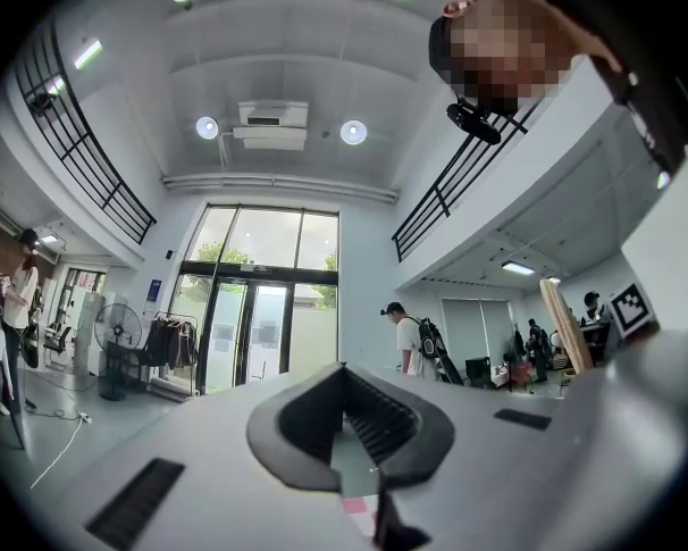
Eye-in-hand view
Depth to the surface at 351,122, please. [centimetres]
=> approximately 260.9 cm
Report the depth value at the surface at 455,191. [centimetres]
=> approximately 219.9 cm
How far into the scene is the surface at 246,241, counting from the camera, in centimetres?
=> approximately 349.0 cm
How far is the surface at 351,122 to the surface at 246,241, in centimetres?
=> approximately 328.0 cm
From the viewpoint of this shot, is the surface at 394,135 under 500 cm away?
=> yes
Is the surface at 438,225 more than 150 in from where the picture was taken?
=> no
